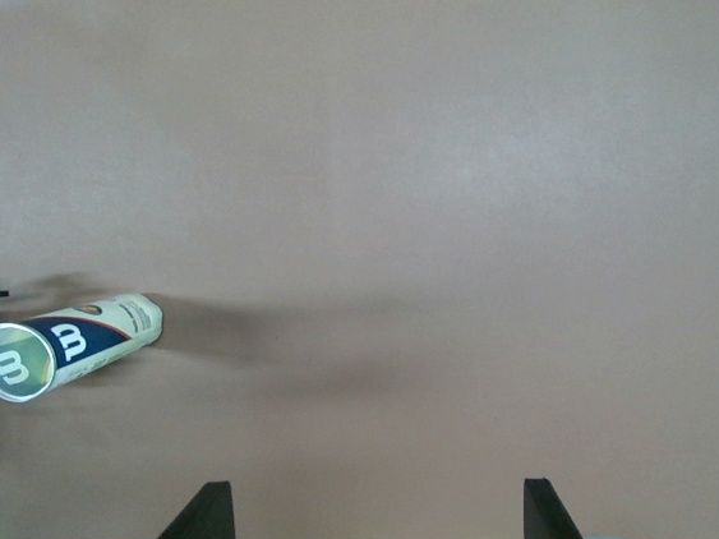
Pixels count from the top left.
The can: how far in front of the fingers, along the direction the hand points? A rough figure will do.
Answer: Around 30 centimeters
Would a move to the left bring the gripper in line with the can? Reply YES or NO.
Answer: YES
